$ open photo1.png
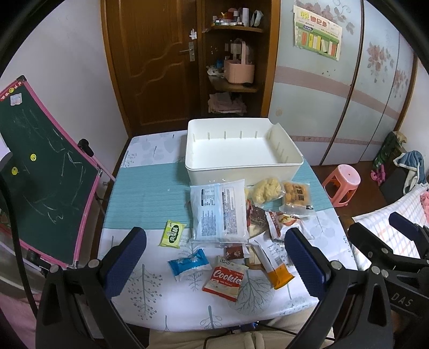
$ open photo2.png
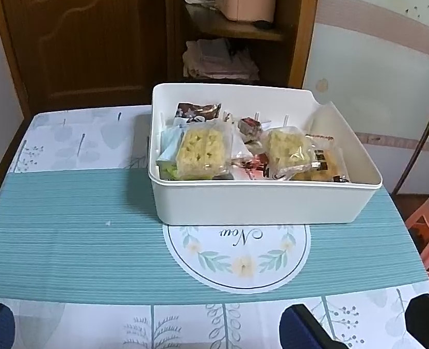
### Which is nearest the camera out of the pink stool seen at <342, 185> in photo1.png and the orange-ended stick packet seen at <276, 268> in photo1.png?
orange-ended stick packet

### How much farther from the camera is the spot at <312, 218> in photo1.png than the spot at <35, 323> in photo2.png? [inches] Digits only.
3.7

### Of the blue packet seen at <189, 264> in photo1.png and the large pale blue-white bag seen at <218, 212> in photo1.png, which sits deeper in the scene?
large pale blue-white bag

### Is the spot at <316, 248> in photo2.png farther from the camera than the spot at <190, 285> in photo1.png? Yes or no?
Yes

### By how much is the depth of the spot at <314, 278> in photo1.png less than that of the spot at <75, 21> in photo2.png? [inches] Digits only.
50.6

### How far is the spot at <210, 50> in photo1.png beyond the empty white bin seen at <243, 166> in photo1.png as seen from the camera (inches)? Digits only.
28.5

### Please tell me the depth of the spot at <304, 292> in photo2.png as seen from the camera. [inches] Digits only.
14.2

